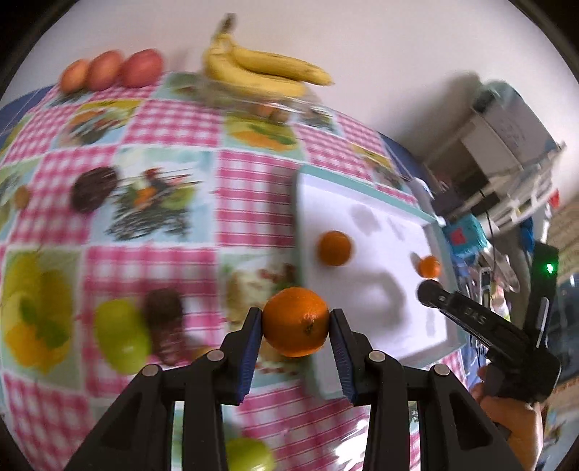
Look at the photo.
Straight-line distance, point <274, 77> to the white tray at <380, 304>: 35.1 centimetres.
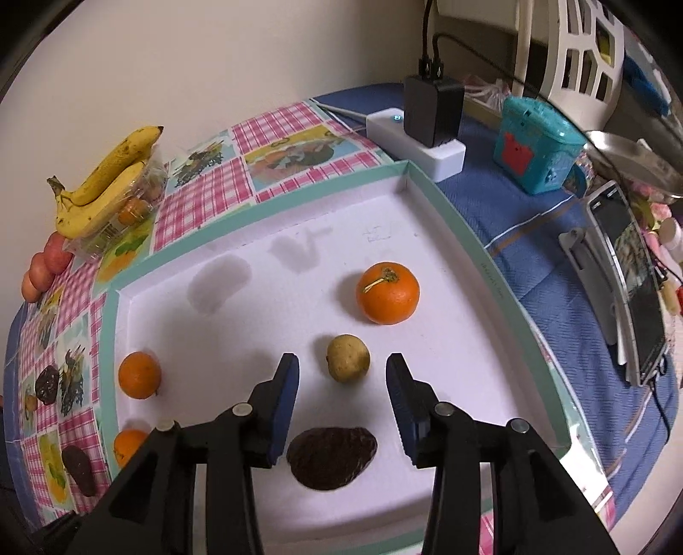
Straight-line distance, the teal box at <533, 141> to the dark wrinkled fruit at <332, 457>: 28.6 centimetres.
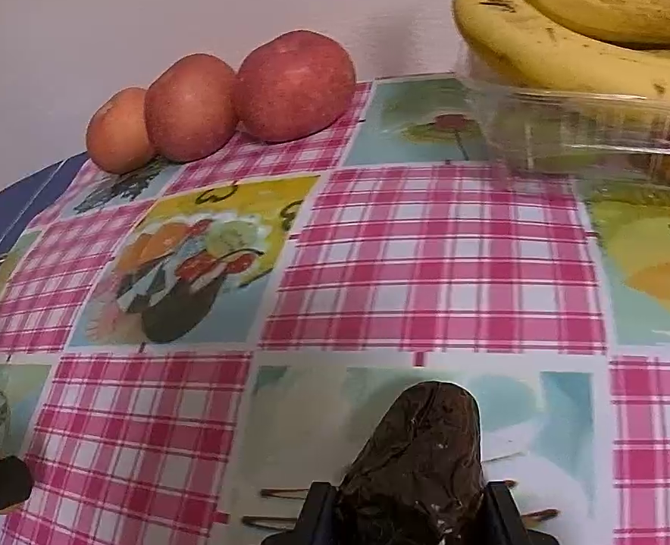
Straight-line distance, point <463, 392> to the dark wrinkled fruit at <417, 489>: 3.4 centimetres.
